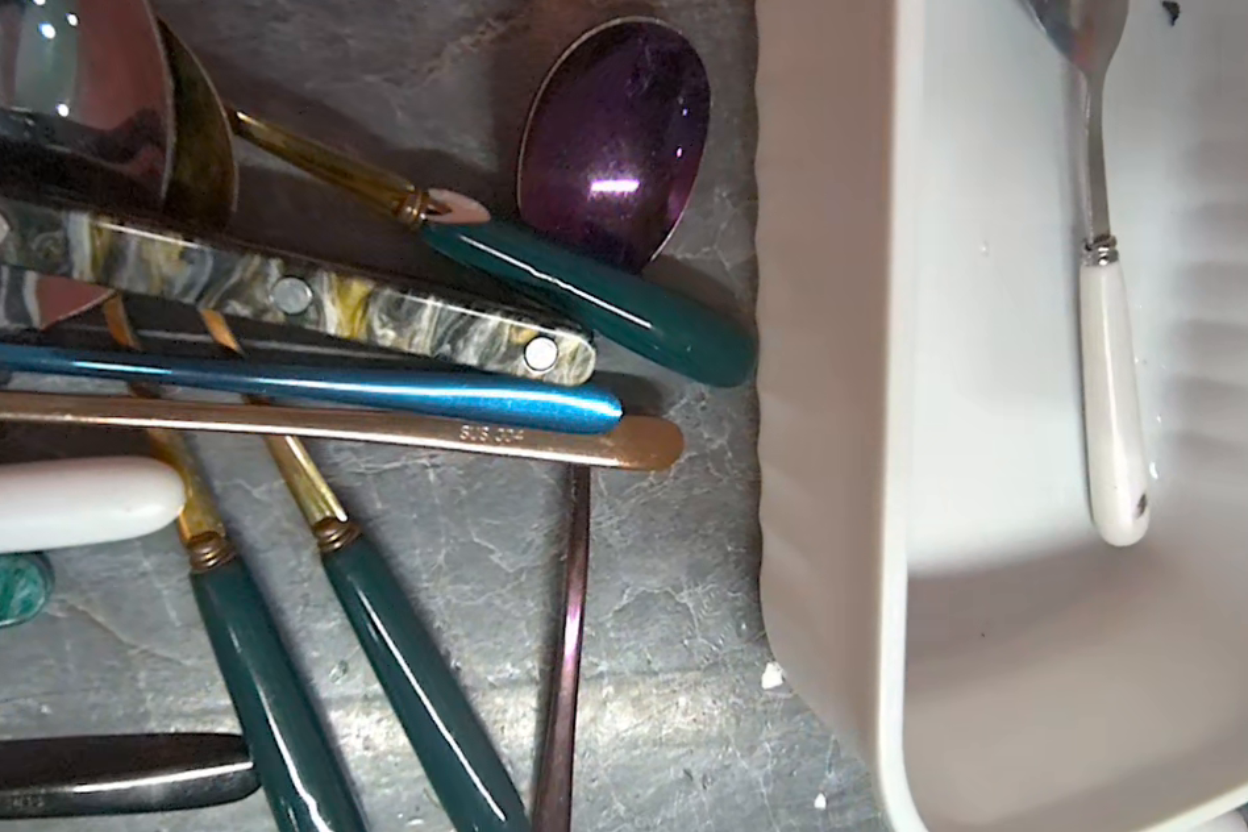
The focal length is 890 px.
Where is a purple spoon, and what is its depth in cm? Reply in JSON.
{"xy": [618, 124], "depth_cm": 16.6}
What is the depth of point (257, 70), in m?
0.163
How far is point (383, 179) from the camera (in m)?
0.164
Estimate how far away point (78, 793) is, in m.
0.171
